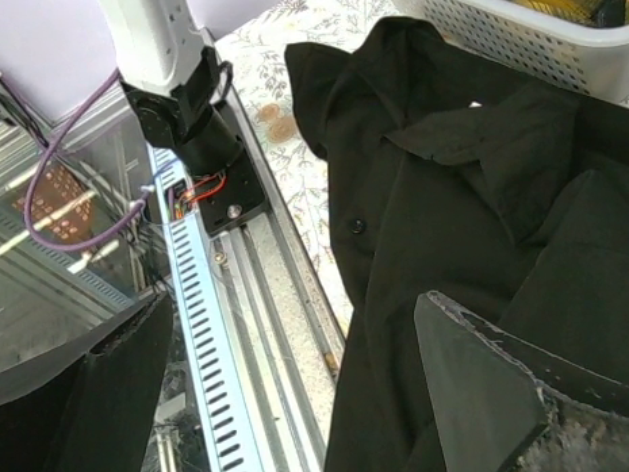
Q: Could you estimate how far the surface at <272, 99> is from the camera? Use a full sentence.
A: The estimated depth of the surface at <272, 99> from the camera is 61.6 cm.
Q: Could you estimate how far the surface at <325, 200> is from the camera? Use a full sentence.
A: The estimated depth of the surface at <325, 200> from the camera is 49.5 cm.
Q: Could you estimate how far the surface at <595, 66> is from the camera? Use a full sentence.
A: The estimated depth of the surface at <595, 66> from the camera is 38.2 cm.
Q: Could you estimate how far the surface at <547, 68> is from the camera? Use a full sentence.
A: The estimated depth of the surface at <547, 68> from the camera is 42.8 cm.
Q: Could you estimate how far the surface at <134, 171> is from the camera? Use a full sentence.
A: The estimated depth of the surface at <134, 171> from the camera is 65.7 cm.
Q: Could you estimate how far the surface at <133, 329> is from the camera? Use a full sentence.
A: The estimated depth of the surface at <133, 329> from the camera is 11.1 cm.
